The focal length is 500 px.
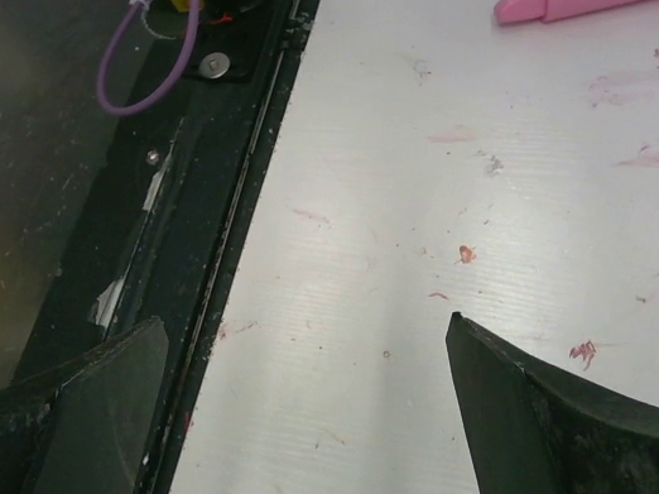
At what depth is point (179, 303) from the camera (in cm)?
35.5

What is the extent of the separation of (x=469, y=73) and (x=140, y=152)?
0.278 meters

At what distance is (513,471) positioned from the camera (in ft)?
0.319

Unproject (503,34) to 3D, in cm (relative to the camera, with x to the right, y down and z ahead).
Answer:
(14.2, -17.3, 41.0)

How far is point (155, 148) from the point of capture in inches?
16.52

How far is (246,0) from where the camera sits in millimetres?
456

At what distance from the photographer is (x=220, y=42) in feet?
1.489

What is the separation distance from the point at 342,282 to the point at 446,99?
0.170 meters

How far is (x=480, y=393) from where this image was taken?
118mm

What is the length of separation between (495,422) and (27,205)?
43.7cm

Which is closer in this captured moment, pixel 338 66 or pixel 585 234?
pixel 585 234

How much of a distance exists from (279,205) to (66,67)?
286 mm

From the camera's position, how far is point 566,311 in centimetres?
30.6

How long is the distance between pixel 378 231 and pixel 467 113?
0.393 ft

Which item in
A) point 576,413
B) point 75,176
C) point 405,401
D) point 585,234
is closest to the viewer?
point 576,413

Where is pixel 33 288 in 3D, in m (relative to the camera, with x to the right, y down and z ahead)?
(-0.232, 0.033, 0.381)

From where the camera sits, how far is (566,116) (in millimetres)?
366

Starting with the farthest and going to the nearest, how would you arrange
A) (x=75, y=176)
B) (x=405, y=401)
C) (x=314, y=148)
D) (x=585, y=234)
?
(x=75, y=176) → (x=314, y=148) → (x=585, y=234) → (x=405, y=401)

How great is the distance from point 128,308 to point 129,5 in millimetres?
334

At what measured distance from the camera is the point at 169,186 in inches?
15.88

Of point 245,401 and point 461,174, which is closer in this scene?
point 245,401

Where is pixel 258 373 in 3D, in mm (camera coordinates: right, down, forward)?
(-47, 83, 323)

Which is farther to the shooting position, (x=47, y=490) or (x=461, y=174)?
(x=461, y=174)
